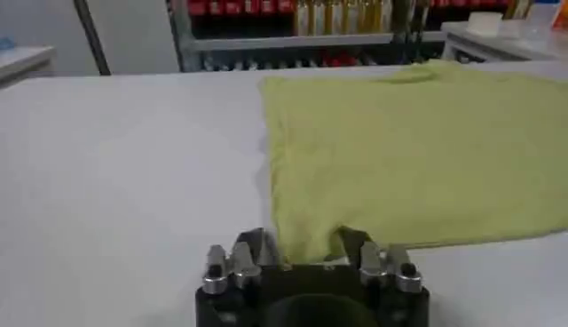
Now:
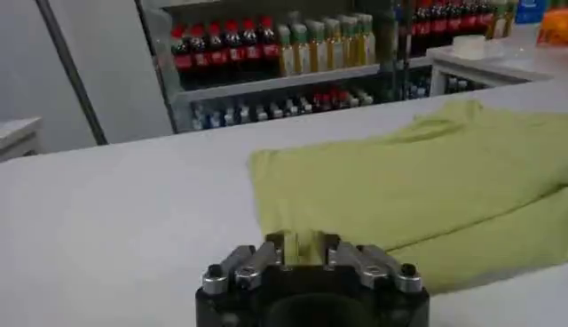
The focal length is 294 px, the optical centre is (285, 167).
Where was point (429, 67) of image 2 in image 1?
[443, 42]
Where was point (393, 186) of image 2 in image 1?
[382, 129]
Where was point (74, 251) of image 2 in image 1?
[94, 152]
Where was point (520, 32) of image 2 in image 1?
[538, 13]
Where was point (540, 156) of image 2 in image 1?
[519, 120]
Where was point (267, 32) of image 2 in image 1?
out of view
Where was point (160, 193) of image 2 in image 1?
[171, 117]
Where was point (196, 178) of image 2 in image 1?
[204, 108]
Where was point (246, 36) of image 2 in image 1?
out of view
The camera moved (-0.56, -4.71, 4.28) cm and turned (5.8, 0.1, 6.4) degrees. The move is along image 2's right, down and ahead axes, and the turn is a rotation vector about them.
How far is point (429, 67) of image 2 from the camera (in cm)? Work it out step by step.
In image 1: (443, 42)
Lens distortion: small
With the camera's turn undone = (443, 42) rotated by (-5.8, -0.1, -6.4) degrees = (423, 60)
Disparity in y = 60 - 67 = -7 px, too small to triangulate
Estimated depth: about 142.8 cm
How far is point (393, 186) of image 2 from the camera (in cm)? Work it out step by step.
In image 1: (382, 129)
Lens distortion: small
With the camera's turn undone = (382, 129) rotated by (-5.8, -0.1, -6.4) degrees = (377, 149)
Disparity in y = 149 - 186 = -37 px
Pixels from centre = 149 - 167 = -18 px
Depth = (focal length * move down - pixels from centre * move ahead) / disparity = (294 * (-4.71) - (-18) * 4.28) / (-37) = (-1384.74 - (-77.04)) / (-37) = -1307.7 / (-37) = 35.3 cm
